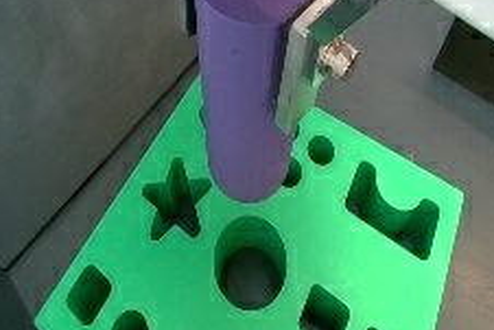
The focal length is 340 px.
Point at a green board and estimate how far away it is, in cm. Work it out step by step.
Pixel: (359, 239)
Endpoints: (96, 231), (437, 307)
Size in pixels = √((437 − 96)² + (307 − 231)²) = 349 px
Physical size ≈ 24.5 cm
Depth = focal length × physical size ÷ size in pixels = 340 × 24.5 ÷ 349 = 23.9 cm
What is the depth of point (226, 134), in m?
0.163
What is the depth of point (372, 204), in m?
0.276
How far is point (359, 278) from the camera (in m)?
0.235
